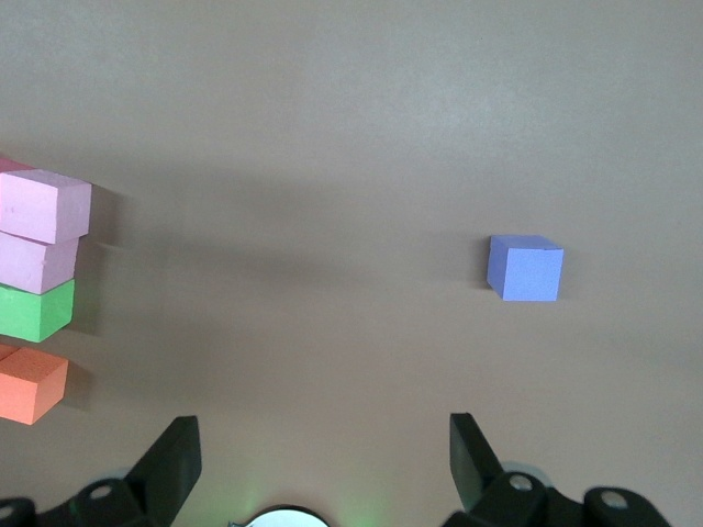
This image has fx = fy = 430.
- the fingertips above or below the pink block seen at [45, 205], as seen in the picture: below
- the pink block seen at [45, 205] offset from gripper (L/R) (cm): left 31.0
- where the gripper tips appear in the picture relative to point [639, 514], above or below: above
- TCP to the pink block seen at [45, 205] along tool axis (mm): 293
